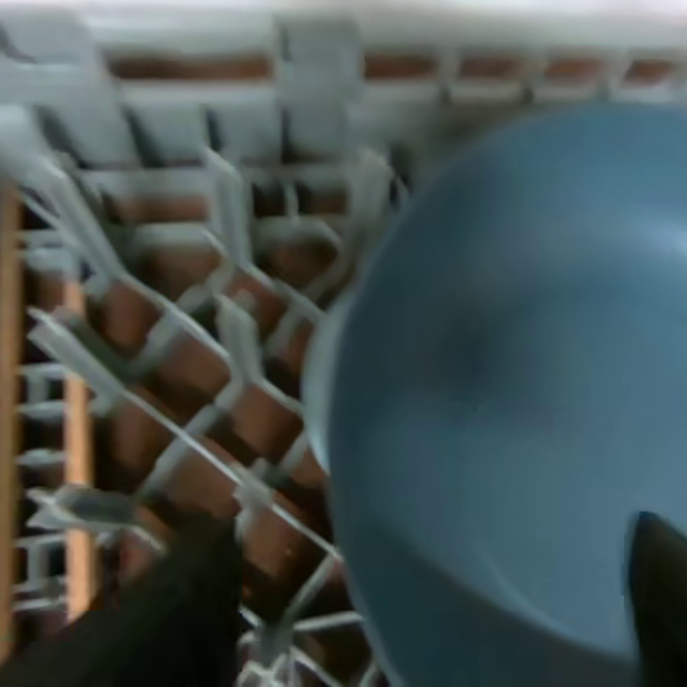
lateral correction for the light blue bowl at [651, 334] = right
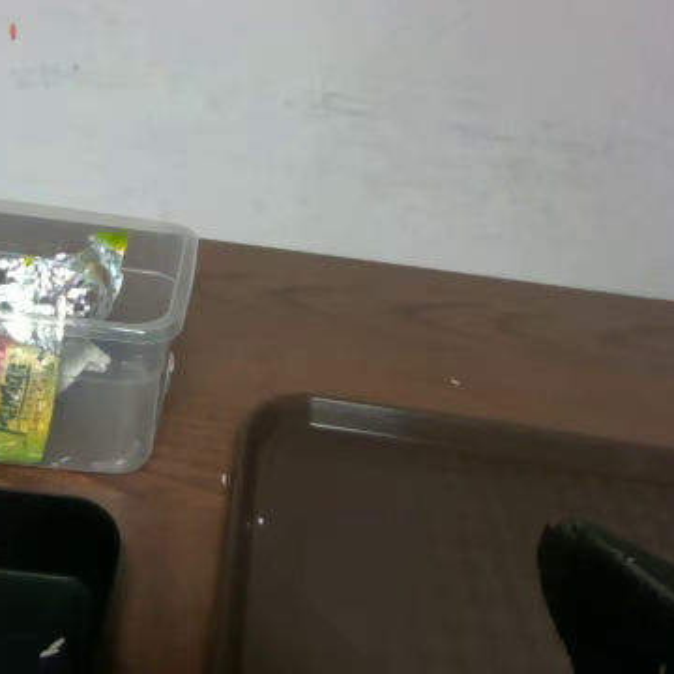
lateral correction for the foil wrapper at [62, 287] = left
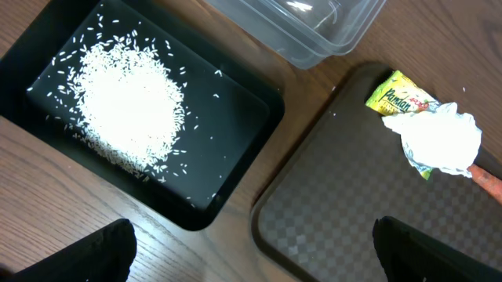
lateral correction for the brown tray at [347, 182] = right
